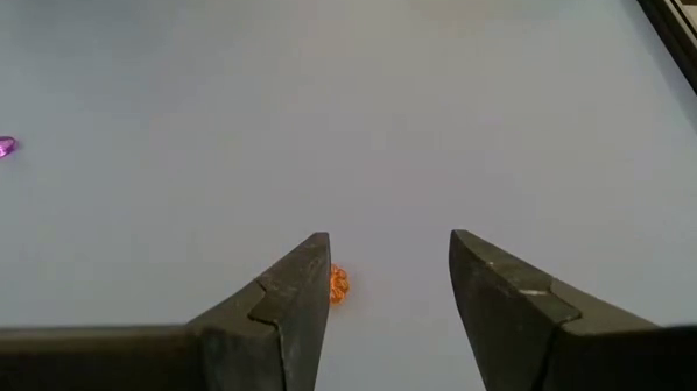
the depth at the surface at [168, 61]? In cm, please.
27.4
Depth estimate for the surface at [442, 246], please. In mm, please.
245
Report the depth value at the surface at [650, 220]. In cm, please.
28.0
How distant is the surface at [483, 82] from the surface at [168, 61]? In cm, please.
24.6
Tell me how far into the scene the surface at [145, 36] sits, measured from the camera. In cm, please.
28.0
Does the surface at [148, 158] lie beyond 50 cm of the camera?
no
